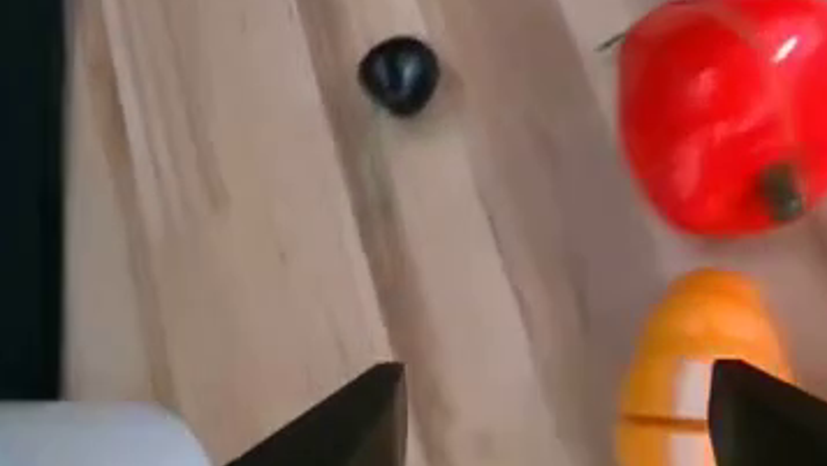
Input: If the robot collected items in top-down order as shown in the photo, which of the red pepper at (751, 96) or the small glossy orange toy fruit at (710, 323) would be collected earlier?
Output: the red pepper
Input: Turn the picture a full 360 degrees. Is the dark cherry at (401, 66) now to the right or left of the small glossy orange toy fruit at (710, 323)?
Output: left
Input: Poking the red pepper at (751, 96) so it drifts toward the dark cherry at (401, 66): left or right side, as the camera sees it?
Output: right
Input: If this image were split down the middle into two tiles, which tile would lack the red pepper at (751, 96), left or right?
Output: left
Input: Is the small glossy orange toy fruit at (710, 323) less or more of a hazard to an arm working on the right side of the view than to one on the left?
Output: more
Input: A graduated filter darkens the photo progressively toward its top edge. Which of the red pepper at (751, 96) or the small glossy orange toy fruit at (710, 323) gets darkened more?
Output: the red pepper
